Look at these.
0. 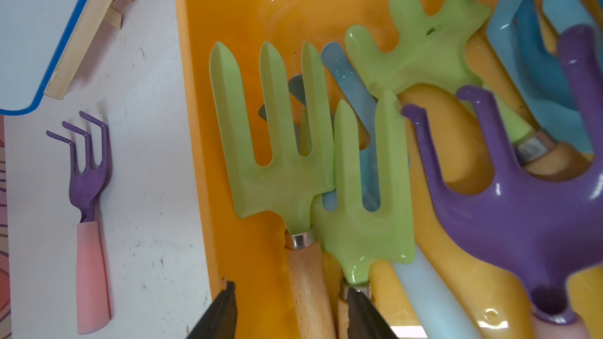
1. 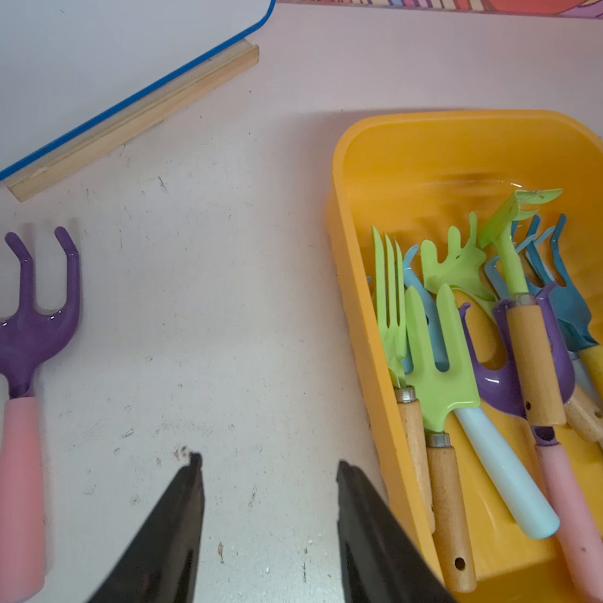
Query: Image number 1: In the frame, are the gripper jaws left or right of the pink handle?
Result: right
